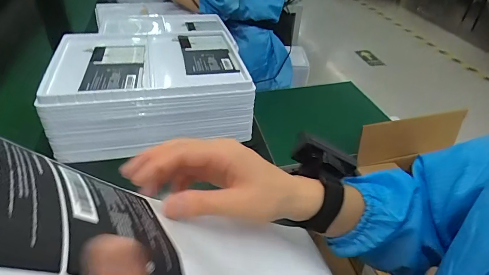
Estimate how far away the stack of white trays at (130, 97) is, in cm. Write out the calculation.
Edge pixels: (34, 105), (250, 76)
Real size ≈ 41.0 cm
Apparent size = √((250 - 34)² + (105 - 76)²) = 218 px
Focal length ≈ 330 px
Depth = focal length × real size / apparent size = 330 × 41.0 / 218 = 62.1 cm
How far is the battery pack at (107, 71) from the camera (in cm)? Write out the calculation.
Edge pixels: (78, 90), (144, 46)
Real size ≈ 13.6 cm
Apparent size = √((144 - 78)² + (90 - 46)²) = 79 px
Depth = focal length × real size / apparent size = 330 × 13.6 / 79 = 56.8 cm
